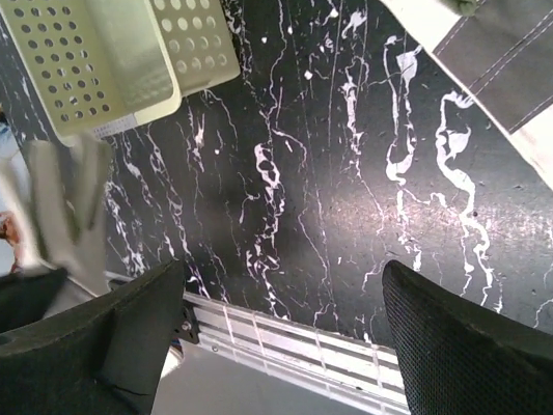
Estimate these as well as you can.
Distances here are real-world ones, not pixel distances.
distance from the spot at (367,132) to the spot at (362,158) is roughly 0.022m
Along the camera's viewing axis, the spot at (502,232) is 0.278m out.
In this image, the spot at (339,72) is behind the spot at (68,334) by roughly 0.226m.
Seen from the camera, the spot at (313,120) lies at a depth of 0.335m.
